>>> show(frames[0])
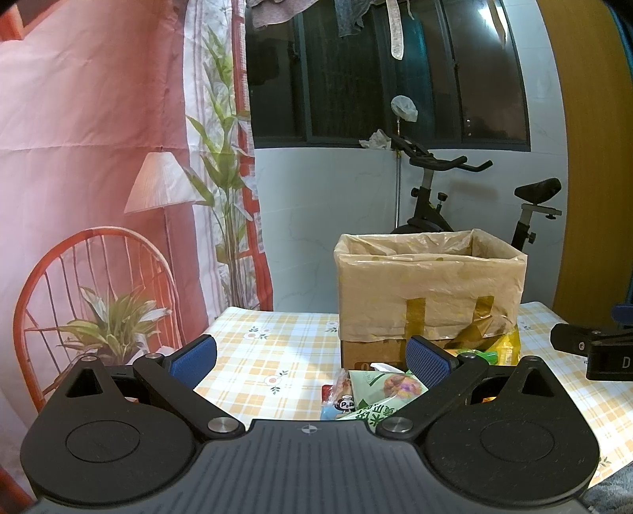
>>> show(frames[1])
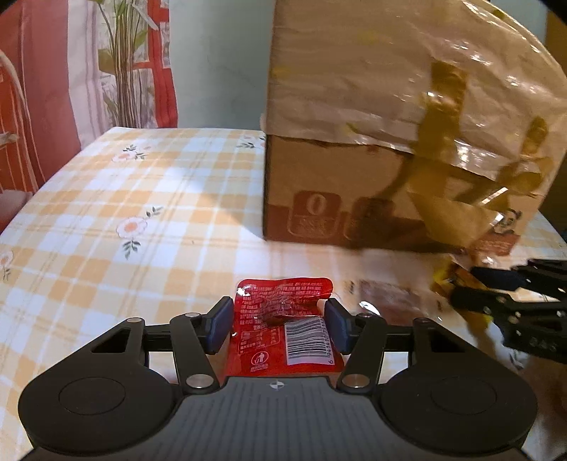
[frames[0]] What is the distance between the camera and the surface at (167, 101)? 52.3 centimeters.
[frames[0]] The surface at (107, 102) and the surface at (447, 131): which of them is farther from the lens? The surface at (447, 131).
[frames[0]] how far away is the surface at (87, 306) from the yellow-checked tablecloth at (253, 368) 32.0 centimeters.
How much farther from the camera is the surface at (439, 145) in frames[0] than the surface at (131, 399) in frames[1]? 157.2 centimeters.
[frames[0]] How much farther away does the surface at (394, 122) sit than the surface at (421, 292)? 138.2 centimeters.
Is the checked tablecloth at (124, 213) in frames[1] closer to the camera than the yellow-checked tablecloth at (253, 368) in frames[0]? Yes.
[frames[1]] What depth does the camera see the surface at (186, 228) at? 22.1 centimeters.
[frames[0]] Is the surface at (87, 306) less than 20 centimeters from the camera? No.
